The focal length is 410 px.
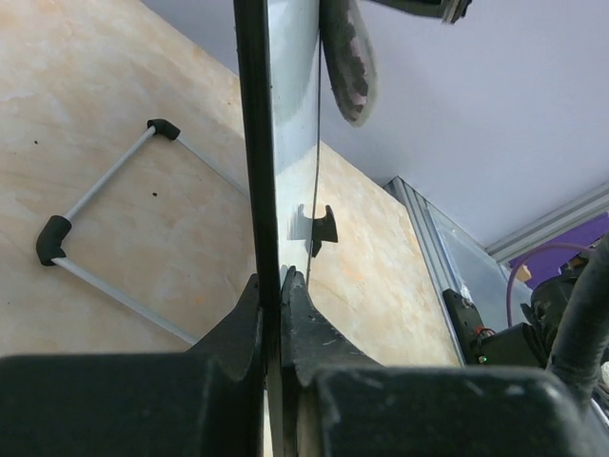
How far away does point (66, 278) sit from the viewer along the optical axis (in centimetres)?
19.1

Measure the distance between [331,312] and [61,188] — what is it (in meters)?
0.219

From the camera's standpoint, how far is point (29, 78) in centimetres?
24.0

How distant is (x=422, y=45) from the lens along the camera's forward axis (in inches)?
20.97

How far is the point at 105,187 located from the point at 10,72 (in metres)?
0.089

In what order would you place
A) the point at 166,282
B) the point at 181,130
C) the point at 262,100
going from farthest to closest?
the point at 181,130 → the point at 166,282 → the point at 262,100

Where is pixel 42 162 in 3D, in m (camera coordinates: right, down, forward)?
(-0.145, -0.036, 0.215)

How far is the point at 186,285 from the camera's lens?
0.243 meters

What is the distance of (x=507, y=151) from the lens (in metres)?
0.673

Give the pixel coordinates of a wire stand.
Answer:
[53, 240]

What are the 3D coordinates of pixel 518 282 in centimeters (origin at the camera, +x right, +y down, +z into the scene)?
(43.0, 10.9, 86.0)

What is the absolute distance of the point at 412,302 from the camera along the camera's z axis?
46.4 centimetres

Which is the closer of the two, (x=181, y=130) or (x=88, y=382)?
(x=88, y=382)

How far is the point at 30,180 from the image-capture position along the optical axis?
204 mm

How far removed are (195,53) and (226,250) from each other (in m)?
0.242

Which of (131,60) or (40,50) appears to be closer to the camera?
(40,50)

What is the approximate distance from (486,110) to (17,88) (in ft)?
1.922

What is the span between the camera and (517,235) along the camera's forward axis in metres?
0.817
